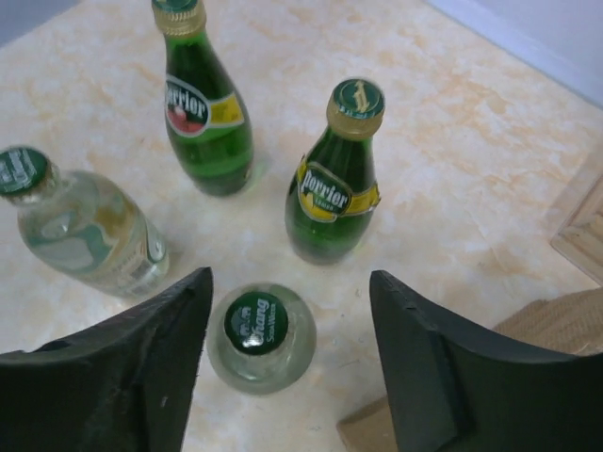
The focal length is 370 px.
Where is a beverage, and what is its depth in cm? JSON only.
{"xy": [82, 226], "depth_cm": 20.5}
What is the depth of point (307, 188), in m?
0.236
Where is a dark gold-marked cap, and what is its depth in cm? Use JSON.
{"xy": [356, 104], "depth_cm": 17.3}
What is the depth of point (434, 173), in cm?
38.0
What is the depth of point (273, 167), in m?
0.373
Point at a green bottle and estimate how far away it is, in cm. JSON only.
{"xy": [208, 124], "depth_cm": 25.7}
